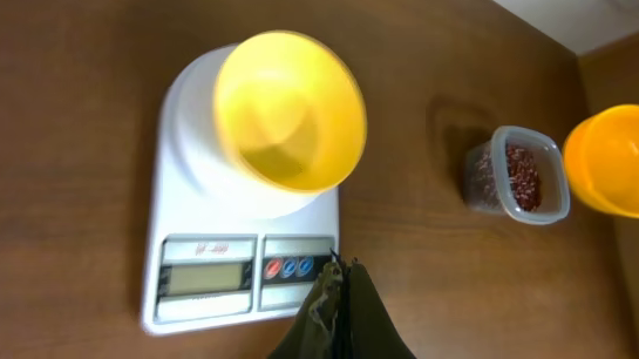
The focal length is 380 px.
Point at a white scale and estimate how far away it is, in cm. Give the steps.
Pixel: (242, 236)
Endpoints: (154, 185), (337, 203)
Span in pixels = sqrt((337 - 154)^2 + (203 - 185)^2) = 184 px
Real span ≈ 15.1 cm
Depth = focal length * real span / span in pixels = 380 * 15.1 / 184 = 31.2 cm
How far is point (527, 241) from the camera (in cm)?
57.3
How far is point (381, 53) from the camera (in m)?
0.474
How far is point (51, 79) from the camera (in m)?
0.259
